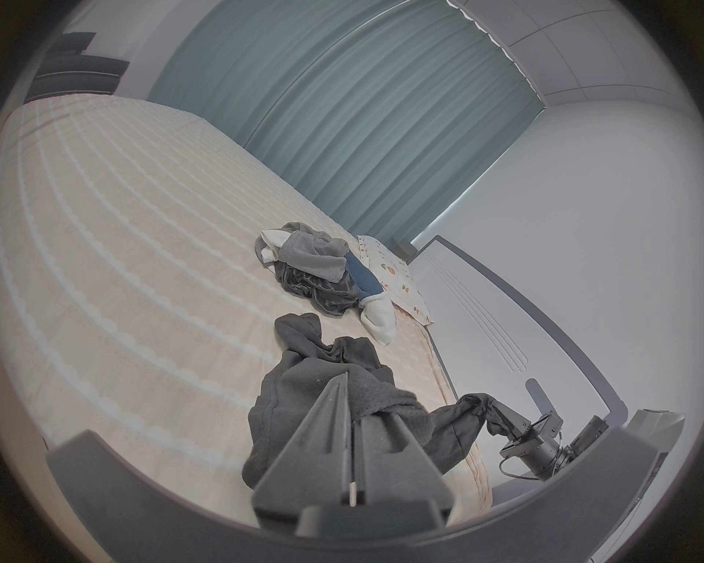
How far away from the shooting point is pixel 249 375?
0.23m

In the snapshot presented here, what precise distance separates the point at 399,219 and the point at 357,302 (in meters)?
1.32

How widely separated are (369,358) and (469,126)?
1989 mm

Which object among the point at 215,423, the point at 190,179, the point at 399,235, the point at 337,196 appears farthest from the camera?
the point at 399,235

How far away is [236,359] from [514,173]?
1837mm

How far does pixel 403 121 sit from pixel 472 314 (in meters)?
1.52

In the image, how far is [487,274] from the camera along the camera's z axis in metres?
0.80

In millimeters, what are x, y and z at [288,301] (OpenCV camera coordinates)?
(-135, 43, 396)

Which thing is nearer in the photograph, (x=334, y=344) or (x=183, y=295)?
(x=183, y=295)

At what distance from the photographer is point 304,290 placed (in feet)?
1.39

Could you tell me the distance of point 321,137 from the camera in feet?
4.28

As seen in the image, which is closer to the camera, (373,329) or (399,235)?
(373,329)

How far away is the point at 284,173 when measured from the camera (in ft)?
4.71

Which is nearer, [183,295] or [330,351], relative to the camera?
[183,295]

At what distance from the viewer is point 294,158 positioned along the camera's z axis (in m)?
1.38

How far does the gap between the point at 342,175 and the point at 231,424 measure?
5.463 ft

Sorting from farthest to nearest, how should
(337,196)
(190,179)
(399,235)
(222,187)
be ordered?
(399,235) → (337,196) → (222,187) → (190,179)

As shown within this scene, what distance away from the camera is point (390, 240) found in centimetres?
174.9

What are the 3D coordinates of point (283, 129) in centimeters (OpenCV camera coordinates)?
(-55.7, -124.8, 125.7)

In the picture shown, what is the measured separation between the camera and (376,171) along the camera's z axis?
56.73 inches

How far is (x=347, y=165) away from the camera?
4.657ft

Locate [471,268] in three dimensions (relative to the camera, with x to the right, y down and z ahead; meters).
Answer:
(0.634, -0.071, 0.906)

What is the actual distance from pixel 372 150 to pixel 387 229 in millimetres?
691
